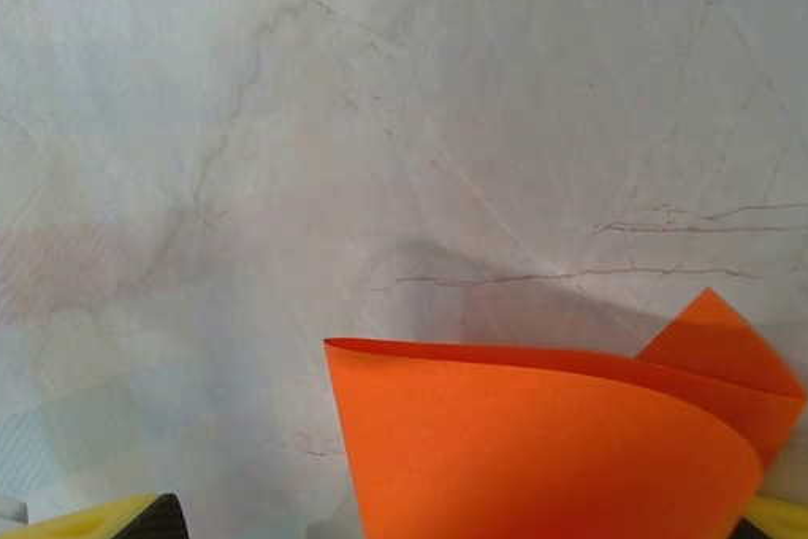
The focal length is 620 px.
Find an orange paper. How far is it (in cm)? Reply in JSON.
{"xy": [552, 496], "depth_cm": 8.4}
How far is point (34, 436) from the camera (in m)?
0.362
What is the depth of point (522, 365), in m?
0.082
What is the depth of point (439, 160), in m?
0.108
